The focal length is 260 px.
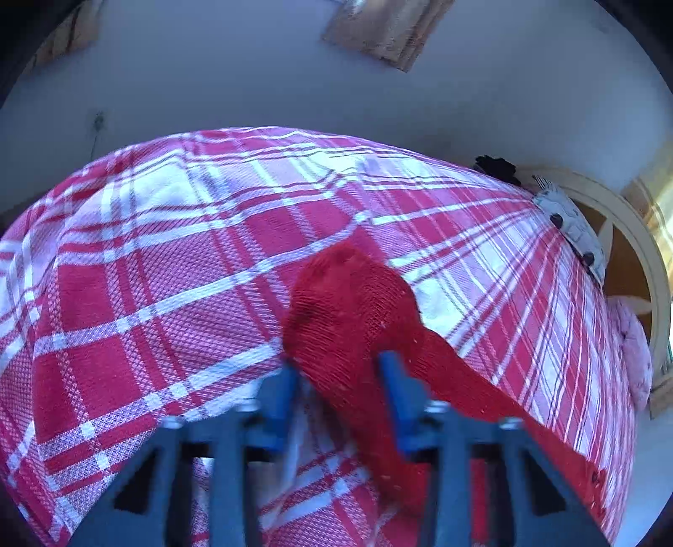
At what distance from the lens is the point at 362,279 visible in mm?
124

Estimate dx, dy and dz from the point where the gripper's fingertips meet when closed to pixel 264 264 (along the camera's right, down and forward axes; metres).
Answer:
(-0.039, -0.049, 0.002)

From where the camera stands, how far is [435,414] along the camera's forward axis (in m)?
0.073

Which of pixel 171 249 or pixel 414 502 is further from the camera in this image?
pixel 171 249

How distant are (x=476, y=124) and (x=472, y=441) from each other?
5.862ft

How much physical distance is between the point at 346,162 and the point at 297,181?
7.4 cm

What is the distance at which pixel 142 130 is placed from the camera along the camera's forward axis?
1.754ft

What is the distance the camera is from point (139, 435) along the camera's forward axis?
0.068 m

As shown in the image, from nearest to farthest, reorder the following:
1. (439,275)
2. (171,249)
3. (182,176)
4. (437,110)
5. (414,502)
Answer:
(414,502) → (171,249) → (182,176) → (439,275) → (437,110)

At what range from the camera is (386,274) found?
5.14 inches

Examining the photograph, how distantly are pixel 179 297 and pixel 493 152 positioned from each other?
1776mm

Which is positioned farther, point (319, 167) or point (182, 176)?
point (319, 167)

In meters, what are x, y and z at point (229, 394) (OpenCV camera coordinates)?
(-0.045, 0.042, 0.094)

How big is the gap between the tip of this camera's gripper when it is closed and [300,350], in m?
0.032

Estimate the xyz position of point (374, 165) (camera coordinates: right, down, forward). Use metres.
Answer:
(0.037, -0.133, 0.251)

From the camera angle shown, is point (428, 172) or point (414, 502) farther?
point (428, 172)

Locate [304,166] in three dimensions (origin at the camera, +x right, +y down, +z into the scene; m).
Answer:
(-0.028, -0.104, 0.199)

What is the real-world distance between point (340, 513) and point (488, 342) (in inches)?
6.35

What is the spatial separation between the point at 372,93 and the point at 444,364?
113.8 cm

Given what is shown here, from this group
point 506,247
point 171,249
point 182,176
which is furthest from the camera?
point 506,247

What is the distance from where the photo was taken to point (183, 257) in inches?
4.58

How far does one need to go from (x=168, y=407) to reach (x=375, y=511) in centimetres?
10.1

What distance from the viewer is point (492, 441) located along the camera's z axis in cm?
6.3

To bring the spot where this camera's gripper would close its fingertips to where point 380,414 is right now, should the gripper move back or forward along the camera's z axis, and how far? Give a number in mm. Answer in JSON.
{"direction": "back", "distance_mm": 28}

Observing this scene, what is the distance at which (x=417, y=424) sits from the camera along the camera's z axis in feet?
0.236

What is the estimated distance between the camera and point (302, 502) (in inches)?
3.14

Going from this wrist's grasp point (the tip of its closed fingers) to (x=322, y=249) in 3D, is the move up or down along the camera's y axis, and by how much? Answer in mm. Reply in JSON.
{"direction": "up", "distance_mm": 58}
